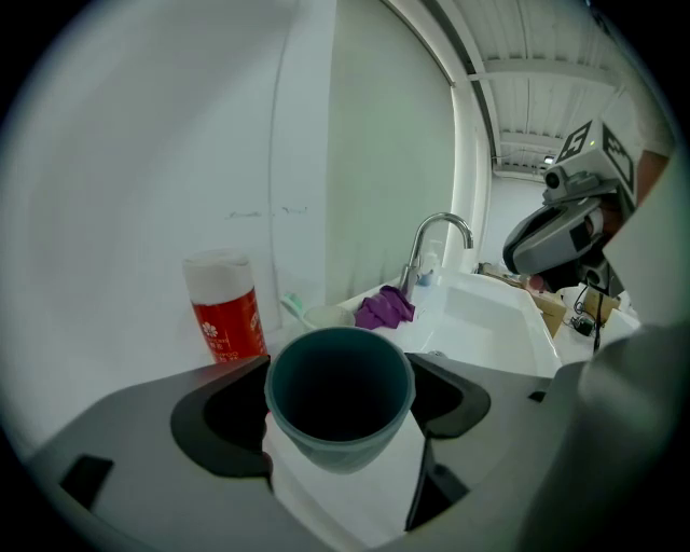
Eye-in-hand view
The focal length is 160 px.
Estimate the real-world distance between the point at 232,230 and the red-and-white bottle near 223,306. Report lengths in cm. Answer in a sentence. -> Taking depth into account, the point at 232,230 and the red-and-white bottle near 223,306 are 13.4 centimeters apart.
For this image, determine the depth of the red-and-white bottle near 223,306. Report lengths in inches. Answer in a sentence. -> Looking through the camera, the red-and-white bottle near 223,306 is about 4.3 inches away.
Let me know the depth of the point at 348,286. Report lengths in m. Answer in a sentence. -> Measured from the camera, the point at 348,286 is 0.587 meters away.
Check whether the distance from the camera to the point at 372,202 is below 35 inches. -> yes
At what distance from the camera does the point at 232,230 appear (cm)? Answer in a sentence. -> The point at 232,230 has a depth from the camera of 19.2 centimeters.
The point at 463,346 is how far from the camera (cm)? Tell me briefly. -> The depth of the point at 463,346 is 46.7 centimeters.
